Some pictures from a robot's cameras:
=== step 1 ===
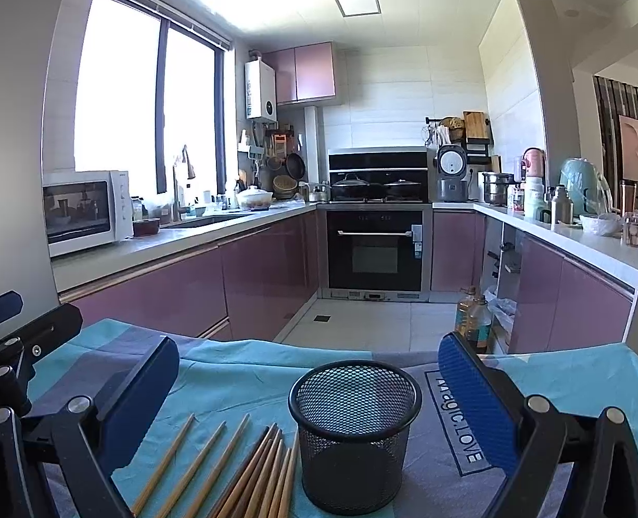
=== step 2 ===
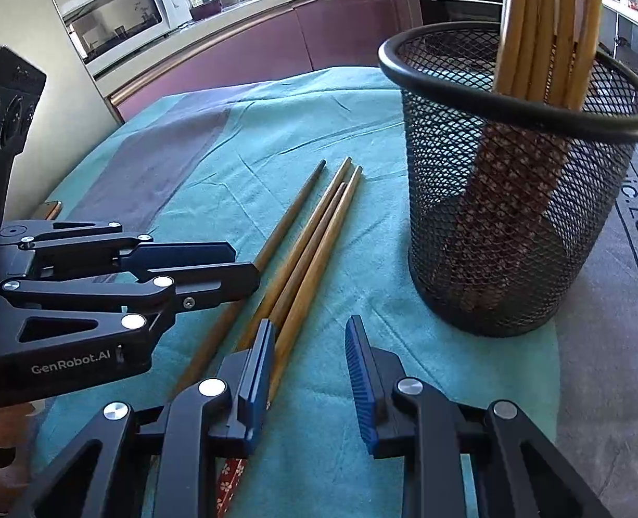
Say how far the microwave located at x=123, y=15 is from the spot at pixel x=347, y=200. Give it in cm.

91.1 cm

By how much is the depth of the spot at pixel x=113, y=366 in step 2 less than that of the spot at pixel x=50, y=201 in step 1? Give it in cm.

57.6 cm

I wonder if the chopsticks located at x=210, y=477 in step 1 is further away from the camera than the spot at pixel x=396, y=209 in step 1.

no

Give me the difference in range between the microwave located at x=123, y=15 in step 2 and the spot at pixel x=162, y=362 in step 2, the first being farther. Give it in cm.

41.5 cm

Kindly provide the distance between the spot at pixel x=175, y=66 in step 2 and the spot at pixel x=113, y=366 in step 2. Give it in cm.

73.4 cm

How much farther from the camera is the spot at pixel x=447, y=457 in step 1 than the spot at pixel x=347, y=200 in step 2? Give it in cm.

6.0 cm

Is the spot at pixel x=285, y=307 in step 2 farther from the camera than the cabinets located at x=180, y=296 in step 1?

no

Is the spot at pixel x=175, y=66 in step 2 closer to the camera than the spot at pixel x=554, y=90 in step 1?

yes

